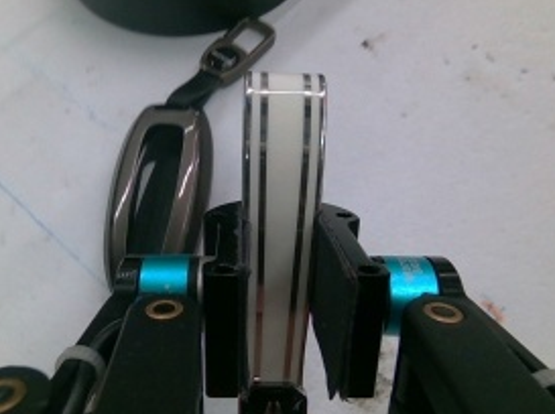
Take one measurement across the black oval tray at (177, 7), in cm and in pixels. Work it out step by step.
True size: about 10.3 cm
Opposite edges: (84, 6), (279, 6)
Apparent size = 279 - 84 = 195 px
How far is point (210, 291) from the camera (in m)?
0.079
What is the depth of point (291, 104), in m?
0.089
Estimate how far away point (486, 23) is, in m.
0.219
